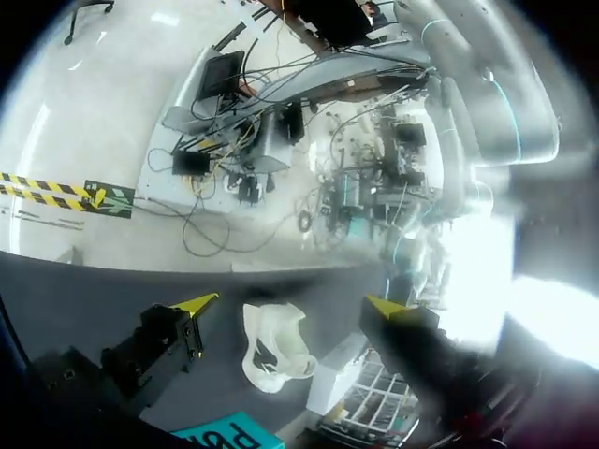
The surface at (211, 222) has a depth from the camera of 1092 millimetres.
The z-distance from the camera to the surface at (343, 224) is 2308 millimetres.
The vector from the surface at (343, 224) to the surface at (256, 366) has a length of 2100 millimetres.
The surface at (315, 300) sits 599 millimetres from the camera.
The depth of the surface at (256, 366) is 352 millimetres.
